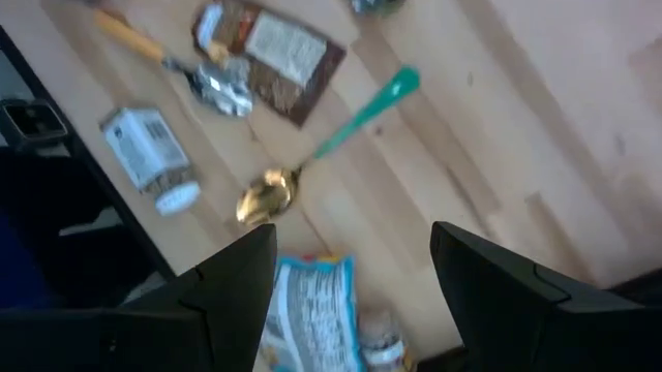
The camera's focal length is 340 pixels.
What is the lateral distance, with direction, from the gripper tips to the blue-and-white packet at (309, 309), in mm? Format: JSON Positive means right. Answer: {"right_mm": -28}
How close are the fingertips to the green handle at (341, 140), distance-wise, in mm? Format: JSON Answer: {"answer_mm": 194}
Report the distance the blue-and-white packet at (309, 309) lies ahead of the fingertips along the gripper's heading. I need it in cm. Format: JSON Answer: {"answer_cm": 13.5}
